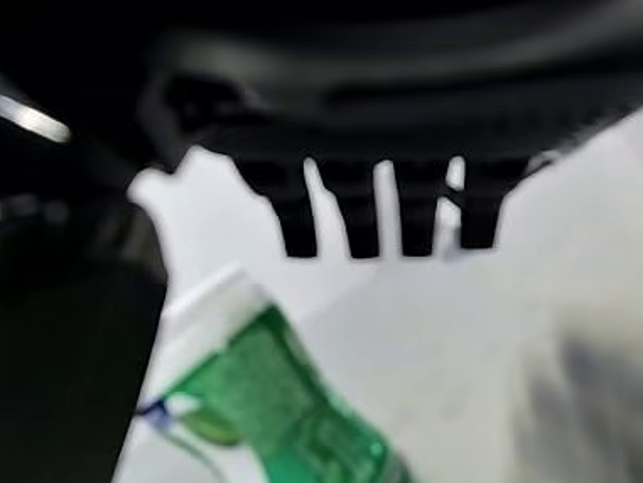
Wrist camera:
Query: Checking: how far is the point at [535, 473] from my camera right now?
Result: 0.089 metres.
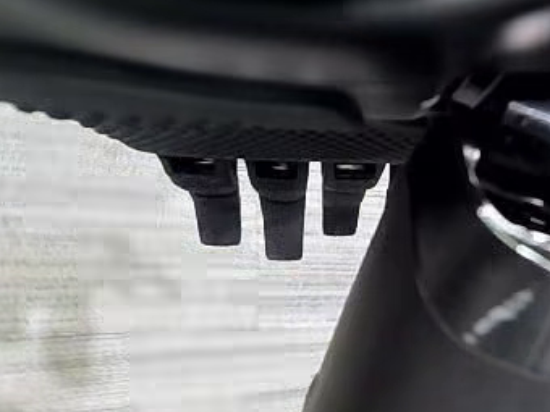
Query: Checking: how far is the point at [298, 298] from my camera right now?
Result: 0.645 metres.
